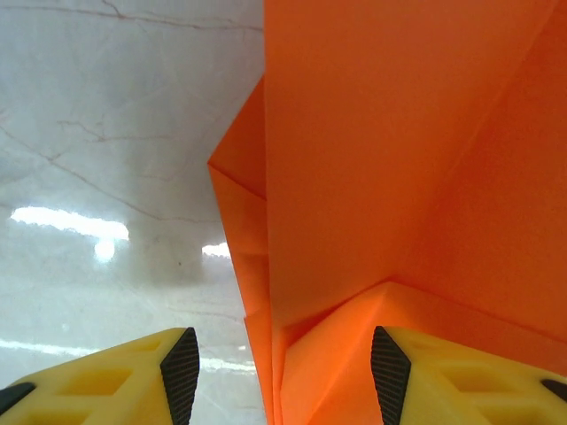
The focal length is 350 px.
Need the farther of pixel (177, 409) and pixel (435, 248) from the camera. pixel (435, 248)
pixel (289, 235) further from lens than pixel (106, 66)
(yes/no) yes
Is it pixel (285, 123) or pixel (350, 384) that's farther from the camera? pixel (350, 384)
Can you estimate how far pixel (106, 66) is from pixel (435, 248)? about 10.5cm
